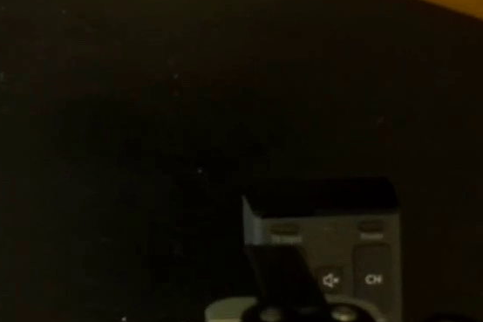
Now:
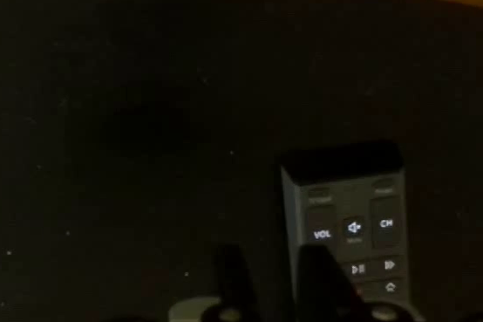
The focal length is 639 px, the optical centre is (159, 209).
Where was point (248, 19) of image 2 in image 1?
[224, 10]
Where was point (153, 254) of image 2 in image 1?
[79, 282]
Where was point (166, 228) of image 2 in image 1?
[100, 251]
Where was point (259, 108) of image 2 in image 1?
[228, 119]
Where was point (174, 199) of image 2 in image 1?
[114, 216]
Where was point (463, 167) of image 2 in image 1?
[477, 228]
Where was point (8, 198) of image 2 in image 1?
out of view
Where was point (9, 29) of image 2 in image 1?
out of view
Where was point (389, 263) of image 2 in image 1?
out of view
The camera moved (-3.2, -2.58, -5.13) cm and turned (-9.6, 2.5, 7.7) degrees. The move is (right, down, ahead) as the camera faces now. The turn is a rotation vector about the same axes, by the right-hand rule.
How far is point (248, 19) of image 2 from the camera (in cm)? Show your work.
Same point in image 1: (224, 10)
Lens distortion: small
Corrected for the turn = (224, 10) rotated by (9.6, -2.5, -7.7) degrees = (163, -120)
Disparity in y = -120 − 19 = -139 px
Pixels from centre = -120 − 209 = -329 px
Depth = (focal length × move down − pixels from centre × move ahead) / disparity = (639 × (-2.58) − (-329) × (-5.13)) / (-139) = (-1648.62 − 1687.77) / (-139) = -3336.39 / (-139) = 24.0 cm
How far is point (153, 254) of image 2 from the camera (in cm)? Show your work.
Same point in image 1: (79, 282)
Lens distortion: small
Corrected for the turn = (79, 282) rotated by (9.6, -2.5, -7.7) degrees = (54, 187)
Disparity in x = 54 − 153 = -99 px
Pixels from centre = 54 − 159 = -105 px
Depth = (focal length × move right − pixels from centre × move ahead) / disparity = (639 × (-3.2) − (-105) × (-5.13)) / (-99) = (-2044.8 − 538.65) / (-99) = -2583.45 / (-99) = 26.1 cm
